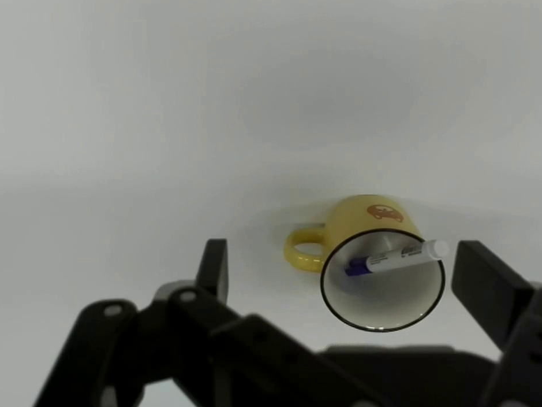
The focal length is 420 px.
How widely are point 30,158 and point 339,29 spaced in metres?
0.316

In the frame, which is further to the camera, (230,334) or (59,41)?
(59,41)

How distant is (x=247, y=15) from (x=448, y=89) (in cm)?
17.8

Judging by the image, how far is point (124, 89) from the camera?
14.87 inches

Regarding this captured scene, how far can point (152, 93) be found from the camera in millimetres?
377

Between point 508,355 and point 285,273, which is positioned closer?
point 508,355

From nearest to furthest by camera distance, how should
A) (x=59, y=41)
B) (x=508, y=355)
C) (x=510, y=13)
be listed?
(x=508, y=355) < (x=510, y=13) < (x=59, y=41)

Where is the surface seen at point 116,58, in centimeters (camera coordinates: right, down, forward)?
(-13.5, -12.6, 36.6)

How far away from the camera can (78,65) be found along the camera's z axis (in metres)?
0.371

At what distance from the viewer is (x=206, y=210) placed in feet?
1.392

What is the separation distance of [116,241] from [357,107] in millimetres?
281

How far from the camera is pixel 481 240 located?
1.365 feet

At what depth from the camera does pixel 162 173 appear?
1.346 ft

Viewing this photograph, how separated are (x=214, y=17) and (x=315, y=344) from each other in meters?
0.359

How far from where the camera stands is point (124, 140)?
0.398 metres

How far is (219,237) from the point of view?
43.6 centimetres

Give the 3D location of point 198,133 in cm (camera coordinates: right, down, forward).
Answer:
(-6.7, -6.4, 39.1)

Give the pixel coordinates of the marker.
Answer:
[395,259]
